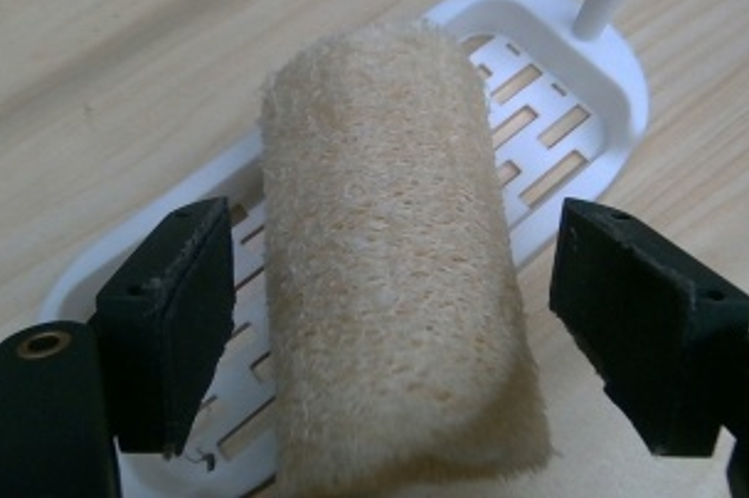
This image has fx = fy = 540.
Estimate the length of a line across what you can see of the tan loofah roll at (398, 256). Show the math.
Real span ~ 4.3 cm
Opposite edges: (267, 275), (506, 241)
Span in the image = sqrt((506 - 267)**2 + (275 - 241)**2) = 241 px
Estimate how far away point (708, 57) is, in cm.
15.5
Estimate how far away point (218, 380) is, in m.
0.127
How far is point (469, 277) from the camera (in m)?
0.084
